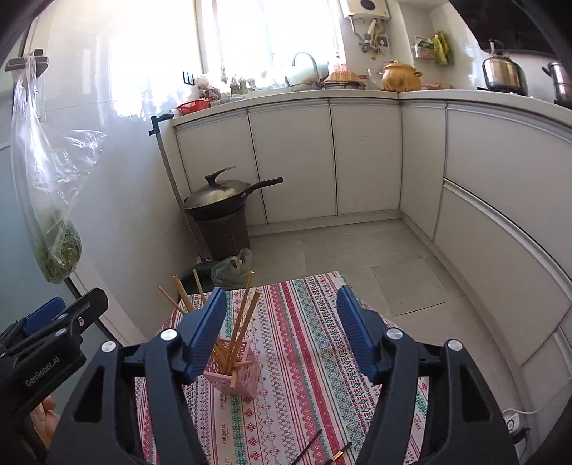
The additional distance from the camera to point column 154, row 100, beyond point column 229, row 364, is 45.0 centimetres.
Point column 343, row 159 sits 108.1 centimetres from the camera.
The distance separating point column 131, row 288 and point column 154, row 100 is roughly 83.1 centimetres.
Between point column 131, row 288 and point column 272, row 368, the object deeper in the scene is point column 131, row 288.
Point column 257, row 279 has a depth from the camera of 101.5 centimetres.
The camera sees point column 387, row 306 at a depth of 75.7 centimetres.
